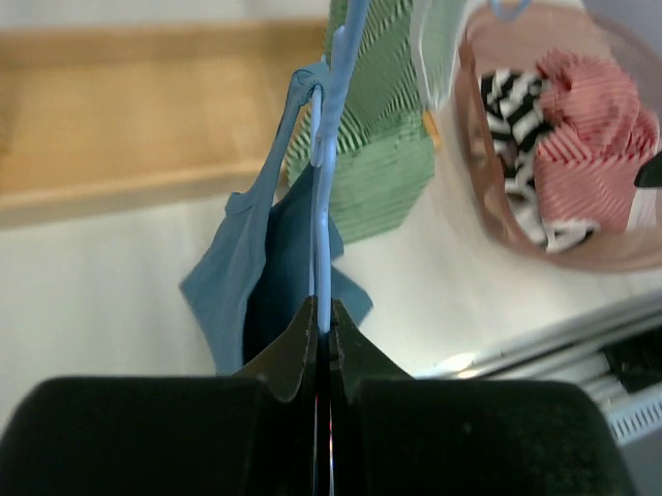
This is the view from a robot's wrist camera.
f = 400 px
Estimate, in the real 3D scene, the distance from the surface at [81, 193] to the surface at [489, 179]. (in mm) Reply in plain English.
A straight line from the surface at [81, 193] to the surface at [489, 179] would be 483 millimetres long.

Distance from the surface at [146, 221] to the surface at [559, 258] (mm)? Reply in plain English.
The distance separating the surface at [559, 258] and the surface at [146, 221] is roughly 517 millimetres.

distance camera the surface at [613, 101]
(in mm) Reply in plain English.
Looking through the camera, the surface at [613, 101] is about 489 millimetres away.

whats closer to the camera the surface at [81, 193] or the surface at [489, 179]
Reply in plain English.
In this photo, of the surface at [81, 193] and the surface at [489, 179], the one closer to the camera is the surface at [81, 193].

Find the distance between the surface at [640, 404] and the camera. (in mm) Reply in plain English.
The estimated depth of the surface at [640, 404] from the camera is 543 millimetres.

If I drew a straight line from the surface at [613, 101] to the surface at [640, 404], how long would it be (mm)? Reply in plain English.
A string stretched from the surface at [613, 101] to the surface at [640, 404] would measure 403 millimetres.

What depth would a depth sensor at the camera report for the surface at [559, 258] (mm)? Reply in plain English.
The camera's distance to the surface at [559, 258] comes out to 508 millimetres.

